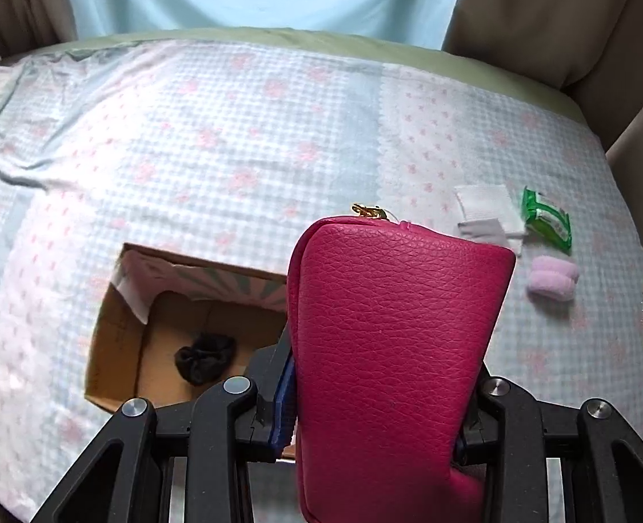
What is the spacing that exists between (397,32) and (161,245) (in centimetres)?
86.9

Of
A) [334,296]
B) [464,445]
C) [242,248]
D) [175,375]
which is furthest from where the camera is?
[242,248]

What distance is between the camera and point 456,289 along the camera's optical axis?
0.079 metres

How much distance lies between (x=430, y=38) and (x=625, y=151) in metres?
0.654

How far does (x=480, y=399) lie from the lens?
7.4 centimetres

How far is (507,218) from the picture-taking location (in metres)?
0.487

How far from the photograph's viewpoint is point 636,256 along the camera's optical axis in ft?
1.528

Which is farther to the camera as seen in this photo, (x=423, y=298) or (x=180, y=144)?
(x=180, y=144)

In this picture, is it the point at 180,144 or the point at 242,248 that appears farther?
the point at 180,144

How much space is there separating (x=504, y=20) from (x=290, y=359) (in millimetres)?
844

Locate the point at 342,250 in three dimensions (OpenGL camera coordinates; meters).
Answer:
(0.005, 0.003, -0.088)

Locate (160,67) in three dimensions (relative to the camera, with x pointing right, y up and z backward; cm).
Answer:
(-35.6, 39.5, -60.8)

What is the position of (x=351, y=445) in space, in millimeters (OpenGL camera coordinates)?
(6, -46, -79)

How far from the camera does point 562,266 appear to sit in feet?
1.334

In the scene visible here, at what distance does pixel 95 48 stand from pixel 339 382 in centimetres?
99.7

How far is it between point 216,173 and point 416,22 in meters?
0.743

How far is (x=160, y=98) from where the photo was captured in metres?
0.573

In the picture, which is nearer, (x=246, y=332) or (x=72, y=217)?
(x=246, y=332)

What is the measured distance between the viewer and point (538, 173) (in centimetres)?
53.9

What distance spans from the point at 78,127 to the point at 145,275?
419 millimetres

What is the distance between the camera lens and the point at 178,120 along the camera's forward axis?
55.0 centimetres

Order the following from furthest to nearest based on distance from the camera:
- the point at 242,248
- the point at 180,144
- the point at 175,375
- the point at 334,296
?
the point at 180,144
the point at 242,248
the point at 175,375
the point at 334,296

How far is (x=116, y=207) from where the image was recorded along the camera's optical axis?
1.556 ft
